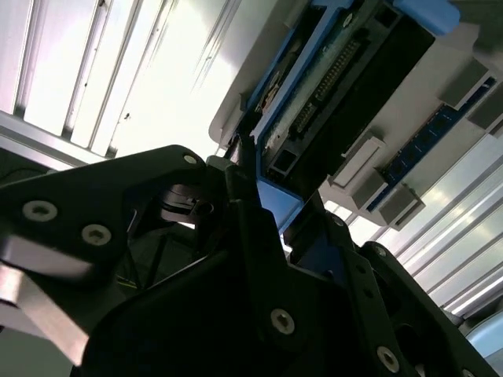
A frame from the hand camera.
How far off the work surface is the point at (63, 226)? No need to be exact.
207 mm
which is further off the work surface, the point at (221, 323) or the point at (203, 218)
the point at (221, 323)
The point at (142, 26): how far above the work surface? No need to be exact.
0 mm
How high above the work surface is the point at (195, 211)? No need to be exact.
168 mm
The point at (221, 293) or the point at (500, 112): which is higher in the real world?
the point at (221, 293)
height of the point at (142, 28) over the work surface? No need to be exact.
0 mm
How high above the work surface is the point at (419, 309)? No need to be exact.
195 mm
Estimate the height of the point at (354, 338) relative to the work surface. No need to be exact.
215 mm
